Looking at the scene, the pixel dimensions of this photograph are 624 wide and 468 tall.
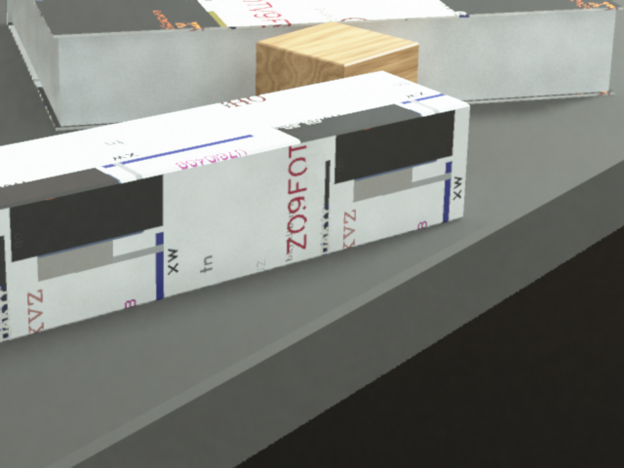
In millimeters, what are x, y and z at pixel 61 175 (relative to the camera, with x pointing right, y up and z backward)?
(-66, 16, -449)

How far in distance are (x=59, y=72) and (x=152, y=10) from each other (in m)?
0.048

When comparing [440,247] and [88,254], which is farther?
[440,247]

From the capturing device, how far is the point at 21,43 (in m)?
0.699

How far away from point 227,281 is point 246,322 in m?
0.027

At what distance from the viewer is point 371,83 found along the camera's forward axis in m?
0.533

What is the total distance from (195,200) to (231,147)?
2.0 cm

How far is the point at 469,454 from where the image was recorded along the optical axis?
1428 mm

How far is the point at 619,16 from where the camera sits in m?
0.770

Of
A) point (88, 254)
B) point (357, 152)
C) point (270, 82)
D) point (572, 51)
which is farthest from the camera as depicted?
point (572, 51)

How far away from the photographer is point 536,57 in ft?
2.111

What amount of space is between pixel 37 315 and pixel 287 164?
84mm

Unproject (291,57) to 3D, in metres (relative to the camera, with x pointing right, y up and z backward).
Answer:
(-0.007, 0.058, -0.561)

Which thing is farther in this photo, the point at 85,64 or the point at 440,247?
the point at 85,64

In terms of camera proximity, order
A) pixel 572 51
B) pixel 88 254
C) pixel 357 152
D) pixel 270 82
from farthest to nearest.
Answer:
pixel 572 51 → pixel 270 82 → pixel 357 152 → pixel 88 254

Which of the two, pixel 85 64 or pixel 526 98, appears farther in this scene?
pixel 526 98

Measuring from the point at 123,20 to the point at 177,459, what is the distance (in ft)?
0.761

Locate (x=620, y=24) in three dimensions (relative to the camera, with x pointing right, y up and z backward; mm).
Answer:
(137, 93, -755)

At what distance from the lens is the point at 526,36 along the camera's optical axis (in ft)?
2.096

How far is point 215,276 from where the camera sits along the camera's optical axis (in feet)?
1.563

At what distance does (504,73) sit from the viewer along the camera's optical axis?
25.28 inches

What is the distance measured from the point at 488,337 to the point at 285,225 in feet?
2.990

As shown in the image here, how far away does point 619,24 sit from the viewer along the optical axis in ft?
2.477
